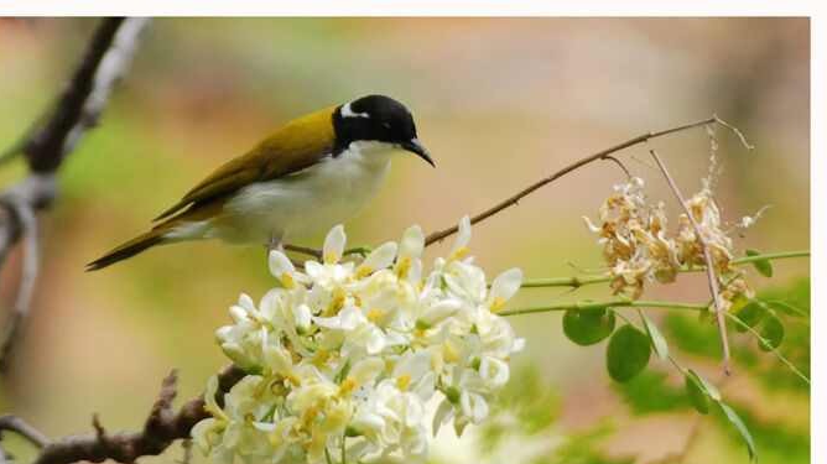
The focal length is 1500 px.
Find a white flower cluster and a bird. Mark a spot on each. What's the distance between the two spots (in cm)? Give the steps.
White flower cluster: pixel (360, 361), depth ≈ 45.1 cm
Bird: pixel (290, 181), depth ≈ 60.9 cm
Offset in the image plane ≈ 7.4 cm
Depth offset = 60.9 - 45.1 = 15.8 cm
Total distance = sqrt(offset in the image plane^2 + depth offset^2) = sqrt(7.4^2 + 15.8^2) = 17.4 cm
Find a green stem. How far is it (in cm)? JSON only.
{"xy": [685, 270], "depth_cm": 50.2}
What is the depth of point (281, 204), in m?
0.604
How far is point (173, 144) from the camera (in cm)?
79.1
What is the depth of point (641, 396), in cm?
67.0
